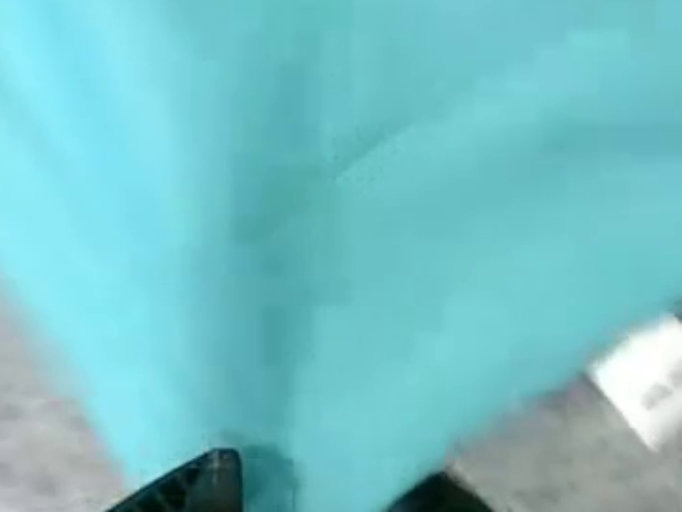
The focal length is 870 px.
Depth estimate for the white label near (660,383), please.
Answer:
13.5 cm
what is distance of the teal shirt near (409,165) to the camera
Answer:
12.6 cm
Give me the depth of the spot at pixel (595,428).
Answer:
13.7 cm
